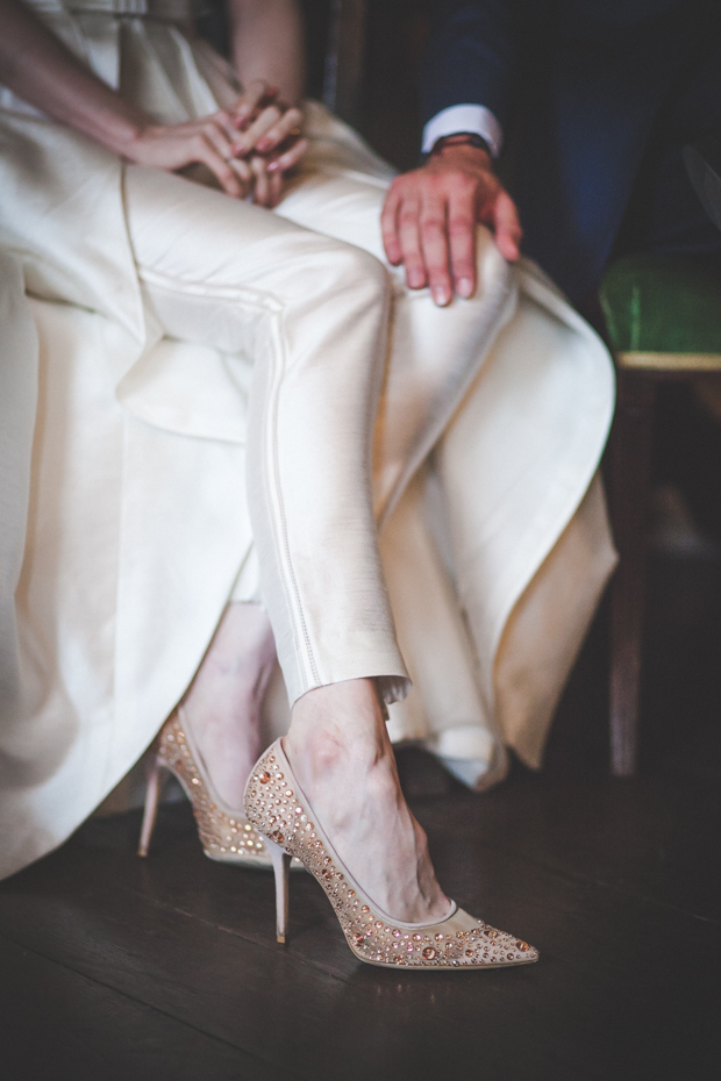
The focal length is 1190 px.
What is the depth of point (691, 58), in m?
1.160
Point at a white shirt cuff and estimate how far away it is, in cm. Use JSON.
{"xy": [464, 123], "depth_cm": 113.8}
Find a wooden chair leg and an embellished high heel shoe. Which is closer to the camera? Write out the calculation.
Wooden chair leg: pixel (628, 563), depth ~ 114.1 cm
Embellished high heel shoe: pixel (348, 895), depth ~ 77.8 cm
Compare the depths: 77.8 < 114.1
Answer: embellished high heel shoe
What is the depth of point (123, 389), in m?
0.959
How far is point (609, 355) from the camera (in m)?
1.108
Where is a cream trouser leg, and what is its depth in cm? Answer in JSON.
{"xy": [307, 405], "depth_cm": 83.5}
